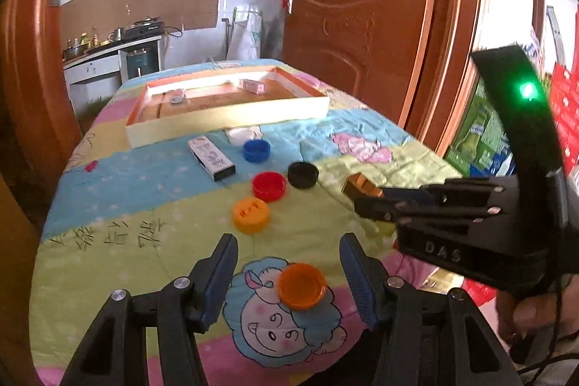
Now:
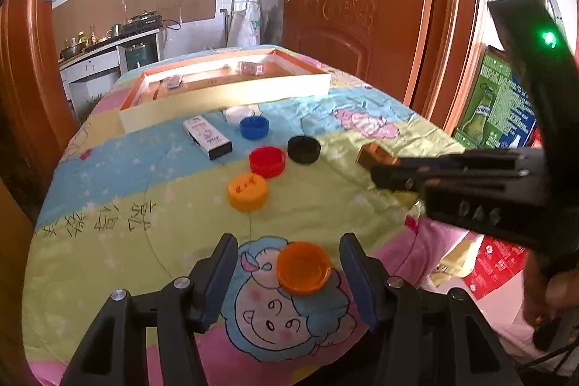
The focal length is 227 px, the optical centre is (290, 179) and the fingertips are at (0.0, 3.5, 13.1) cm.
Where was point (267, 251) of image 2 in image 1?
[269, 271]
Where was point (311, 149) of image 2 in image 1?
[309, 175]
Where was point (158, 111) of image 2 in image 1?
[163, 128]
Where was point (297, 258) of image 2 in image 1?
[296, 277]
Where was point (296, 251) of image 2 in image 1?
[295, 271]
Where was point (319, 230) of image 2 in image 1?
[316, 252]
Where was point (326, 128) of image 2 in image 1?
[324, 153]
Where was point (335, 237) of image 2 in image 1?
[330, 257]
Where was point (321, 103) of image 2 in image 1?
[319, 125]
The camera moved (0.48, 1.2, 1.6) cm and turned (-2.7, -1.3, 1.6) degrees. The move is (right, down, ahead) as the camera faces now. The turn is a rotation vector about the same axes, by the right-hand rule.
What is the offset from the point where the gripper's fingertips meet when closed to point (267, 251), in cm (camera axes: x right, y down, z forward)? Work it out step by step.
Match in image 1: (269, 271)
Lens distortion: small
Without the rotation = (269, 271) rotated by (2.7, 1.3, -1.6) degrees = (277, 259)
Shift in x = 277 − 267 = 10 px
Pixels from centre = 277 − 290 = -13 px
Depth = (focal length × move right − pixels from centre × move ahead) ÷ shift = (227 × 0.48 − (-13) × 1.6) ÷ 10 = (108.96 − (-20.8)) ÷ 10 = 129.76 ÷ 10 = 13.0 cm
Right of the camera ≈ -1.4 cm
Down from the camera ≈ 4.3 cm
From the fingertips = (right, down, depth) − fingertips = (-1.4, 4.3, 13.0) − (0.0, 3.5, 13.1) = (-1.4, 0.8, -0.1) cm
Is that point where the fingertips would close? yes
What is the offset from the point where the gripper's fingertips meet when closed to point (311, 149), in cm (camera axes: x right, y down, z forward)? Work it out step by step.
Match in image 1: (309, 175)
Lens distortion: small
Without the rotation = (309, 175) rotated by (2.7, 1.3, -1.6) degrees = (314, 164)
Shift in y = 164 − 149 = 15 px
Pixels from centre = 164 − 179 = -15 px
Depth = (focal length × move down − pixels from centre × move ahead) ÷ shift = (227 × 1.2 − (-15) × 1.6) ÷ 15 = (272.4 − (-24)) ÷ 15 = 296.4 ÷ 15 = 19.8 cm
Right of the camera = (x − centre x) × depth ÷ focal length = (311 − 290) × 19.8 ÷ 227 = 1.8 cm
Down from the camera = (y − centre y) × depth ÷ focal length = (149 − 179) × 19.8 ÷ 227 = -2.6 cm
From the fingertips = (right, down, depth) − fingertips = (1.8, -2.6, 19.8) − (0.0, 3.5, 13.1) = (1.8, -6.1, 6.7) cm
Is that point where the fingertips would close? no
